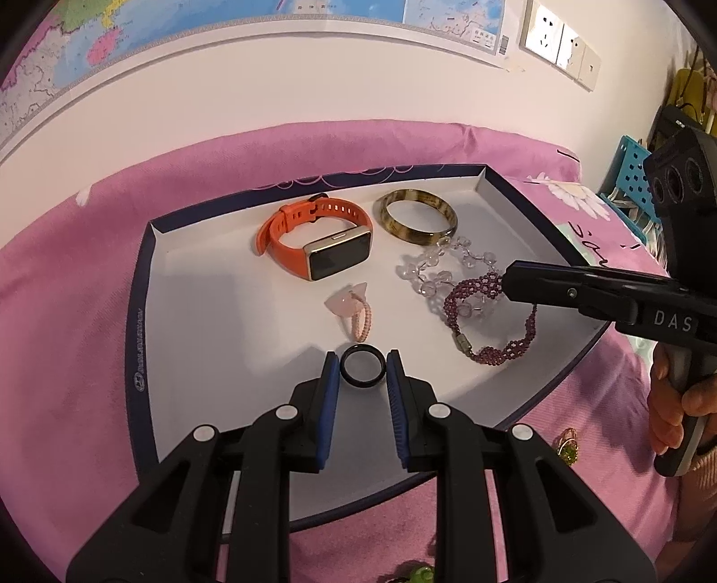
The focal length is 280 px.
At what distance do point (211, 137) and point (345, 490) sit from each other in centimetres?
28.3

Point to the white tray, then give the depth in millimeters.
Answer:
(188, 286), 147 millimeters

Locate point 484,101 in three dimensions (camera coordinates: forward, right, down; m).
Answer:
(0.268, 0.159, -0.243)

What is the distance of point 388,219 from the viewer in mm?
193

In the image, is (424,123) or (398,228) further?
(424,123)

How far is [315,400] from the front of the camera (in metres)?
0.086

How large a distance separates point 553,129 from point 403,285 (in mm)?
458

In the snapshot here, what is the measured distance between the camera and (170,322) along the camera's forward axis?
13.2cm

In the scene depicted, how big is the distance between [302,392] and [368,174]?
0.163 m

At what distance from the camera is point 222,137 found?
0.663 feet

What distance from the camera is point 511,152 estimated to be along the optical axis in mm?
321

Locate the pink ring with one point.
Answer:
[354, 309]

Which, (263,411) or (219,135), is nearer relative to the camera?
(263,411)

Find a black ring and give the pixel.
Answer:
(362, 369)

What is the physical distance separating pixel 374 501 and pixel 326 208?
178mm

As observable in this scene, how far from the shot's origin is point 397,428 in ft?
0.270

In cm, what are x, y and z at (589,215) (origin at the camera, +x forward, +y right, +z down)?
(28.3, 32.7, -10.6)

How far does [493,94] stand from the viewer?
0.862 ft

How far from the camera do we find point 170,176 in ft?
0.617

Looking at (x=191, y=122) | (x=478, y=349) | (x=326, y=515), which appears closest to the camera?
(x=326, y=515)
